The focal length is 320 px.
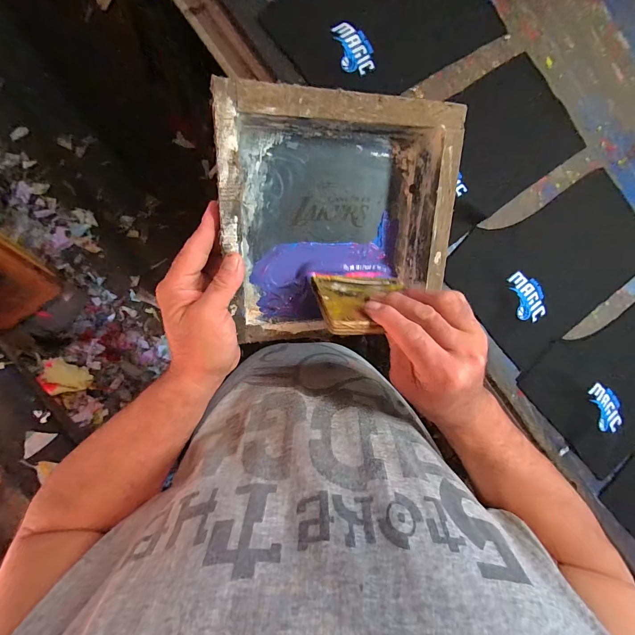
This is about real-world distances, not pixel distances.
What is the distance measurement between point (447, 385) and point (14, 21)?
186.1 centimetres

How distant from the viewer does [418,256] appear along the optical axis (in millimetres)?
373

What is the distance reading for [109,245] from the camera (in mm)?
1315

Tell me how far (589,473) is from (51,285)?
4.780 feet

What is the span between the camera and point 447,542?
0.218m

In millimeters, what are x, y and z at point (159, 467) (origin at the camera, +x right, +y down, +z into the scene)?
(-157, 150, 322)

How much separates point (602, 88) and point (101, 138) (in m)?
1.523

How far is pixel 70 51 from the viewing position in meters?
1.199

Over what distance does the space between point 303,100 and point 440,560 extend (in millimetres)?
359

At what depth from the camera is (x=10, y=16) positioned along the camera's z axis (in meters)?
1.150

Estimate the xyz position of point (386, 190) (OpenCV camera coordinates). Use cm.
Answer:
(7.8, -14.4, 36.5)

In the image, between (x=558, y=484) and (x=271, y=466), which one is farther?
(x=558, y=484)

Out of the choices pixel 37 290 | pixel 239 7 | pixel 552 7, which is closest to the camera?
pixel 239 7

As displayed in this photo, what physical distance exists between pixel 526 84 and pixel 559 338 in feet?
1.486

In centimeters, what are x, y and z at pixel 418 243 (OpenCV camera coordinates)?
(11.6, -8.5, 37.1)

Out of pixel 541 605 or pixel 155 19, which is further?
pixel 155 19

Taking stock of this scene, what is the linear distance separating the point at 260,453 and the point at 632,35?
3.209 feet

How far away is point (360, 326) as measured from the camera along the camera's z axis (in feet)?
0.931

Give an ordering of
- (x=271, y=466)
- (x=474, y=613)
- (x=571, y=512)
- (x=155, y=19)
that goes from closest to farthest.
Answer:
1. (x=474, y=613)
2. (x=271, y=466)
3. (x=571, y=512)
4. (x=155, y=19)

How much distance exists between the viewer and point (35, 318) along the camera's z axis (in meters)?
1.028

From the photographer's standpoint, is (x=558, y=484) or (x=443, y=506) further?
(x=558, y=484)

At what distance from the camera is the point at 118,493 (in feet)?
0.990

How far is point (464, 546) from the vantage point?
218 millimetres
